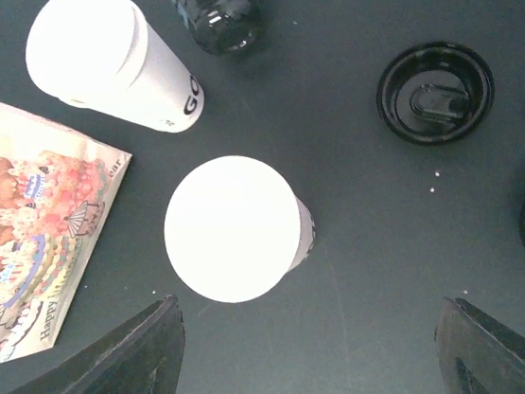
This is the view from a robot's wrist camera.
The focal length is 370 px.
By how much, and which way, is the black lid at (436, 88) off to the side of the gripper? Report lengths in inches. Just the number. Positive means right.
+4.3
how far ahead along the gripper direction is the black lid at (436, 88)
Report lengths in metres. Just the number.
0.250
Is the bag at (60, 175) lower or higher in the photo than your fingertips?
higher
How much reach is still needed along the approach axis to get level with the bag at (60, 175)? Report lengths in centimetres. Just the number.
19.9
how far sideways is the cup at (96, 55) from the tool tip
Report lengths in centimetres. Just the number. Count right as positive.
-14.3
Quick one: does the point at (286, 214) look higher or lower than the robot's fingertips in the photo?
higher
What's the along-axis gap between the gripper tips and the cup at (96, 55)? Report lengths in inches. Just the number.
7.4
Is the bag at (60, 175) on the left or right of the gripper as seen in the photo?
left
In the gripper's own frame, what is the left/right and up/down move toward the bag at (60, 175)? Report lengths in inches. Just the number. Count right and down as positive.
[-7.9, +2.0]
